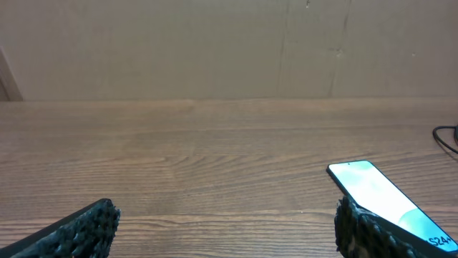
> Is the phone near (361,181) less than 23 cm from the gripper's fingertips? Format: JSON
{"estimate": false}
